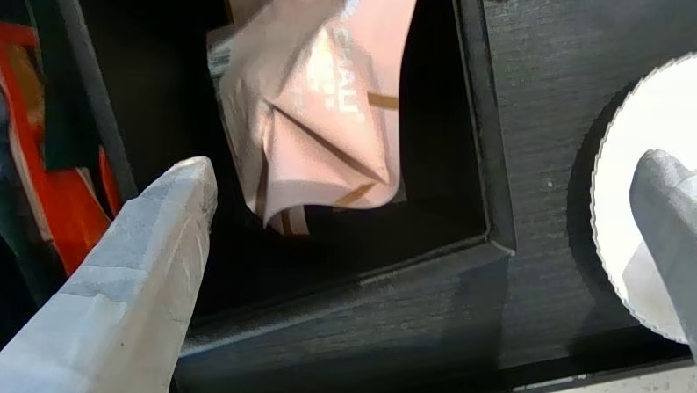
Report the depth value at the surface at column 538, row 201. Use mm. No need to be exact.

197

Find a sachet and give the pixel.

column 314, row 95

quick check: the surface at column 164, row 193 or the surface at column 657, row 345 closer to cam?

surface at column 164, row 193

